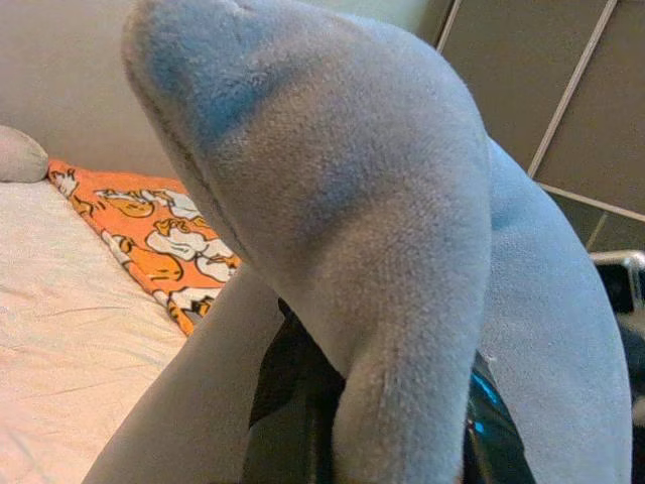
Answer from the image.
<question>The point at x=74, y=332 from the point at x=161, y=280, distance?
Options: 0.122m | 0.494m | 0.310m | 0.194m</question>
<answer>0.194m</answer>
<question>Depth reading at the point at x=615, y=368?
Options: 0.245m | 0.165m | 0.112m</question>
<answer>0.112m</answer>
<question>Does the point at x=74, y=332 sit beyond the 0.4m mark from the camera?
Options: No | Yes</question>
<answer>Yes</answer>
